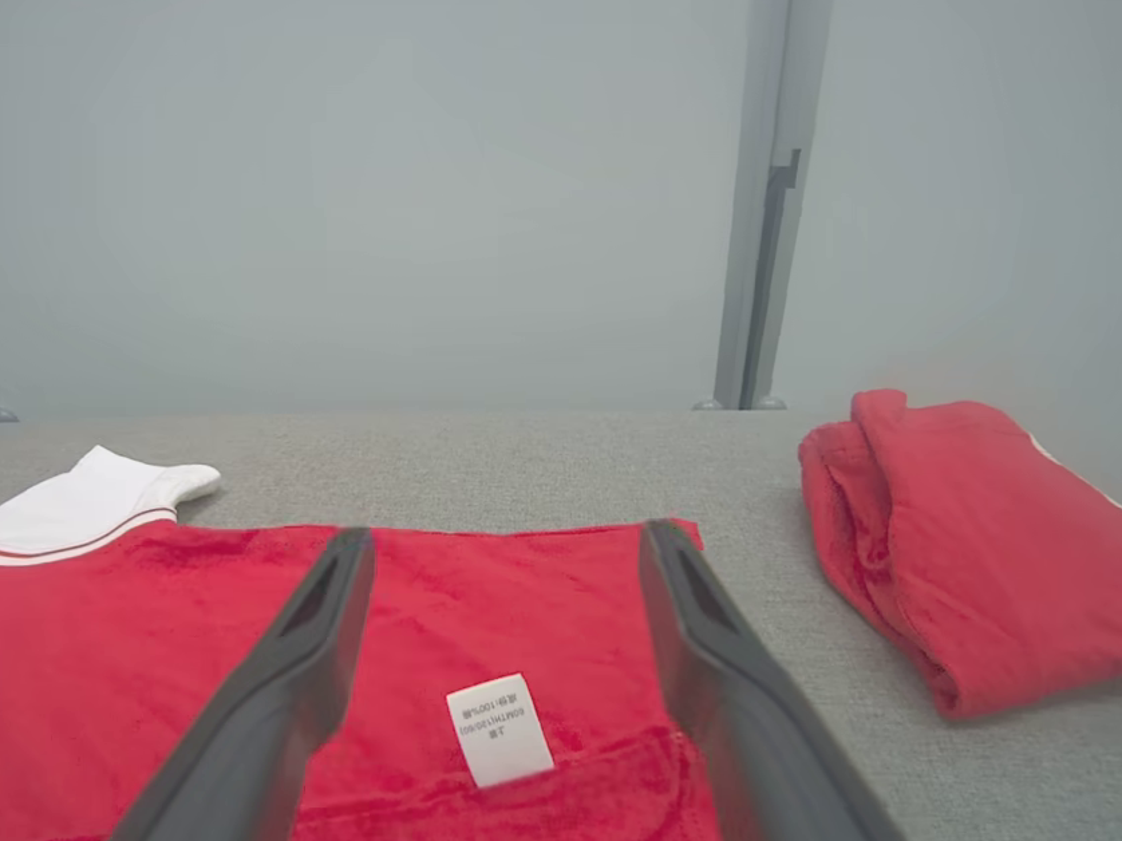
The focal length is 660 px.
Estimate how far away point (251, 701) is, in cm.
7.2
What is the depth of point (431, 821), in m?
0.204
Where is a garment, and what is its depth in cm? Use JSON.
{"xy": [7, 675], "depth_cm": 26.7}
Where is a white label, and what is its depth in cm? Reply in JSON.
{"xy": [494, 718], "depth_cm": 20.2}
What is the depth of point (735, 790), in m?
0.069
